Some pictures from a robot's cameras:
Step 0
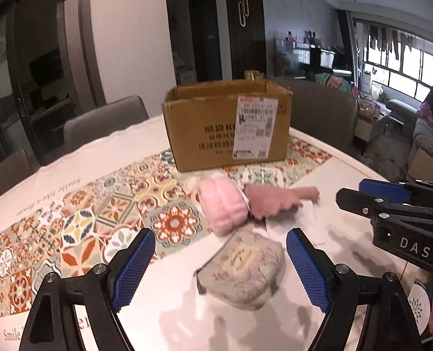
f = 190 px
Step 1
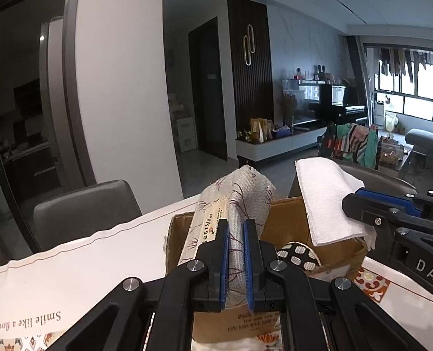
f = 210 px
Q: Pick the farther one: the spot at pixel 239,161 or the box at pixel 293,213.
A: the spot at pixel 239,161
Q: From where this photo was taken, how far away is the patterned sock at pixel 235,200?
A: about 118 mm
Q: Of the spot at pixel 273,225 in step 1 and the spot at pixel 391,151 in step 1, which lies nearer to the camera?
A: the spot at pixel 273,225 in step 1
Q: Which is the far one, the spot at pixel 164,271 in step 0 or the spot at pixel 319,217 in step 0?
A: the spot at pixel 319,217 in step 0
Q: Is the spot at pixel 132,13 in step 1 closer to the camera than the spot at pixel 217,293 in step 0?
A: no
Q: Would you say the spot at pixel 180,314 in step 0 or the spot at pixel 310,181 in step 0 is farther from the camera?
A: the spot at pixel 310,181 in step 0
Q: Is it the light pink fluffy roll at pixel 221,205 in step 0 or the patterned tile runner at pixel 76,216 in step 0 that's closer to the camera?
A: the light pink fluffy roll
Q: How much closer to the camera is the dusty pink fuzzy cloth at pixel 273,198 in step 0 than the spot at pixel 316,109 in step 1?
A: 2989 mm
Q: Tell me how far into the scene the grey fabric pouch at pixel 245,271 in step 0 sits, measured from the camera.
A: about 192 mm
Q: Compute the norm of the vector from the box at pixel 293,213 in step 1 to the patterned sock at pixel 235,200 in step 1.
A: about 240 mm
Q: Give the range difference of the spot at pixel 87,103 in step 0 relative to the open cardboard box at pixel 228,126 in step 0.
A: about 895 mm
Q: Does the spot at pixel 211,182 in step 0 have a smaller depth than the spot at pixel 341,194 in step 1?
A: no
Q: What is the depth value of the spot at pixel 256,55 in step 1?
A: about 2397 mm
